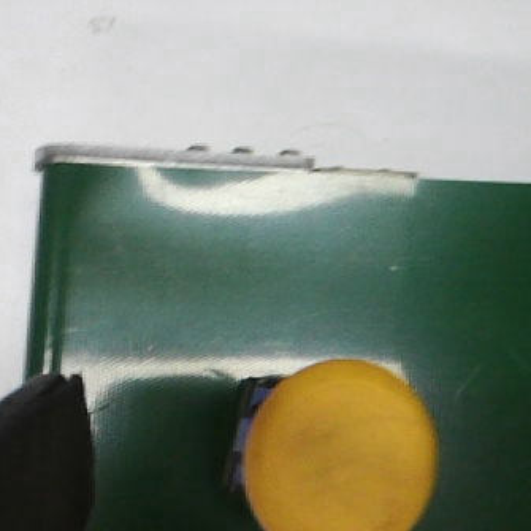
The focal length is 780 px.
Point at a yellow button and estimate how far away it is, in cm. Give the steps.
Position in the image: (343, 452)
Endpoints: (243, 462), (436, 462)
Apparent span = 436 − 243 = 193 px
Real span ≈ 3.9 cm
Distance = focal length × real span ÷ apparent span = 780 × 3.9 ÷ 193 = 15.8 cm
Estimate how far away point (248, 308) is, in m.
0.224
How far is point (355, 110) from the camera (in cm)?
31.5
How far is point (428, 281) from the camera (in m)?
0.234
